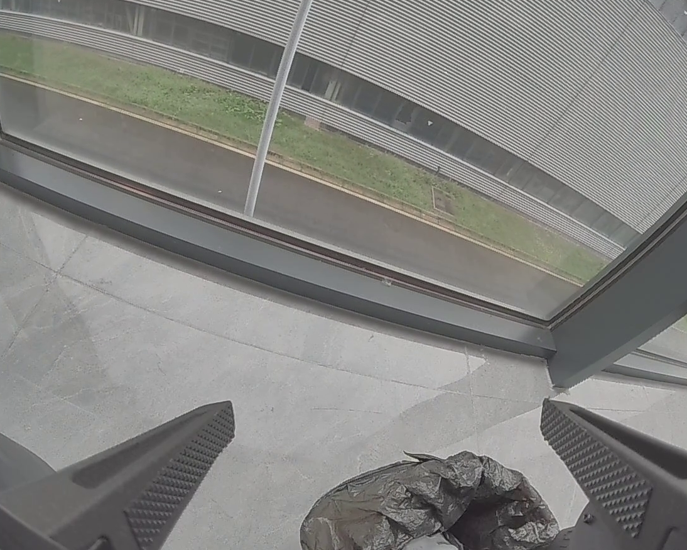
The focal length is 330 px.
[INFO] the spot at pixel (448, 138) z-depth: 17.8 in
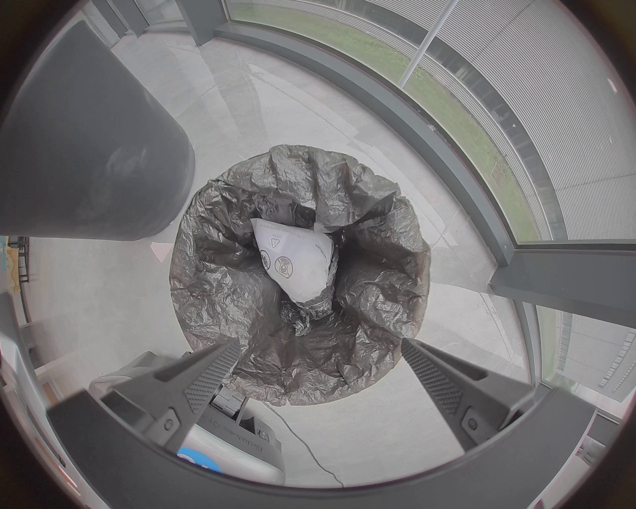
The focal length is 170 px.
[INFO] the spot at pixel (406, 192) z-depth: 14.4 in
